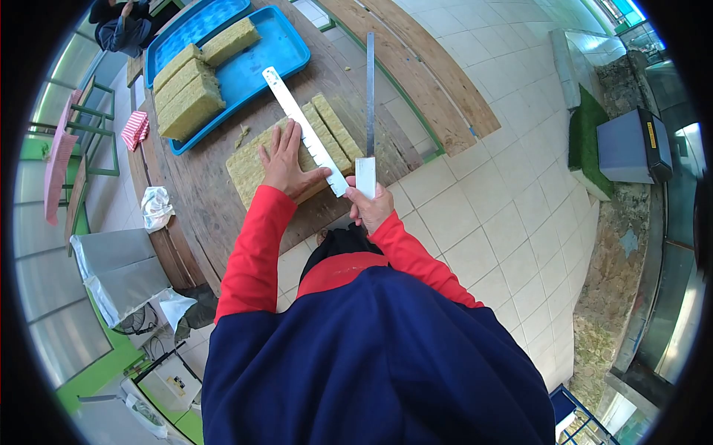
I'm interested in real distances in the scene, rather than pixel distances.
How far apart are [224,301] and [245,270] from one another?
0.06 metres

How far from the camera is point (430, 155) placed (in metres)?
1.14

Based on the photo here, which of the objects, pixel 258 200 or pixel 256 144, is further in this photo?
pixel 256 144

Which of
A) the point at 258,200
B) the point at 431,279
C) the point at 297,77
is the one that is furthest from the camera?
the point at 297,77

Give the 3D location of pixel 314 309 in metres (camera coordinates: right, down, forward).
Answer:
(-0.071, 0.122, 0.312)

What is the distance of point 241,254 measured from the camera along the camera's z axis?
29.0cm

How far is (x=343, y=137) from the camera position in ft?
1.25

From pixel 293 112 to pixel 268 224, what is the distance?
0.714 ft

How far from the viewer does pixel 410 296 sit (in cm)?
27.9

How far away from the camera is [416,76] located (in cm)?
71.4

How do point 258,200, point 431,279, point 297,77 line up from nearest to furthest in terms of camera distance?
point 258,200 < point 431,279 < point 297,77

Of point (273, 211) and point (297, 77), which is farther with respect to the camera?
point (297, 77)

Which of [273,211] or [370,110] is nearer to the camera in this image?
[273,211]

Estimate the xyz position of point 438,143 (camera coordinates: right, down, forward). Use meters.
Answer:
(0.276, -0.302, 0.767)

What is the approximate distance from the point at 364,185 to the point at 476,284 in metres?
1.18

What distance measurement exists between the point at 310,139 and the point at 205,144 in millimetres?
306

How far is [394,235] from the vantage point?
0.36 metres

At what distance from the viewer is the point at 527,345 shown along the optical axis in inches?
51.38

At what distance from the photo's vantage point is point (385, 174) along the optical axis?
0.46m

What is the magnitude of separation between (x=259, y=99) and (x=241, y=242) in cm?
34.9

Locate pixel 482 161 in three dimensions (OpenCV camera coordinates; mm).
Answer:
(710, -383, 1188)

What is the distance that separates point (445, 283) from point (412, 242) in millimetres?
89

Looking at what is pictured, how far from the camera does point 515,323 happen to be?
128.7cm
